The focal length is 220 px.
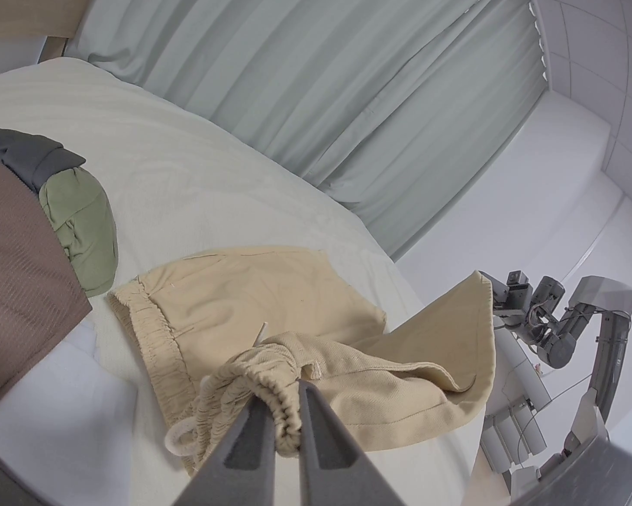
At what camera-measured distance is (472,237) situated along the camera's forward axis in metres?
1.901

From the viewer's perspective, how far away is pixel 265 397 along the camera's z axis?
6.7cm

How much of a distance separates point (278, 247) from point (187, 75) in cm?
96.0

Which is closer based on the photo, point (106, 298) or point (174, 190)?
point (106, 298)

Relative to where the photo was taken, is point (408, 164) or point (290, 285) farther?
point (408, 164)

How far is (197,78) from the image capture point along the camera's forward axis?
0.749m

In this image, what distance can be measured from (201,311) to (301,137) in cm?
122.5

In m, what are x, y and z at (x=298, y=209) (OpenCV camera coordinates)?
(-0.056, -0.143, 0.736)

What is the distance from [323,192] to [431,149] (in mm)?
898

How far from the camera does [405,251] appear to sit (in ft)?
7.363

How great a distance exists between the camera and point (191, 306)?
184 millimetres

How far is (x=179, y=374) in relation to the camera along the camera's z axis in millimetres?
138

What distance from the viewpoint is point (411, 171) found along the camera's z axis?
161.1cm

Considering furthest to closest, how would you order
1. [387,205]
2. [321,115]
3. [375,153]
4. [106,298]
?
1. [387,205]
2. [375,153]
3. [321,115]
4. [106,298]

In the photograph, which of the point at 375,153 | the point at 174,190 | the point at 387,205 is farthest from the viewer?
the point at 387,205

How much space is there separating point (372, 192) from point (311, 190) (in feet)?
1.926

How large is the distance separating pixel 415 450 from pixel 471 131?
2.090m

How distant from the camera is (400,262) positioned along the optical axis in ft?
7.412

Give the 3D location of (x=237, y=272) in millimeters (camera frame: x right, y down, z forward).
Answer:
(-90, 22, 247)

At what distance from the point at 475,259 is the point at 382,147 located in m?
1.348

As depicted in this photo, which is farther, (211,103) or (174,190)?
(211,103)

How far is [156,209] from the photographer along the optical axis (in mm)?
262

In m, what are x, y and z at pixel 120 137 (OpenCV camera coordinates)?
(-0.365, -0.233, 0.305)
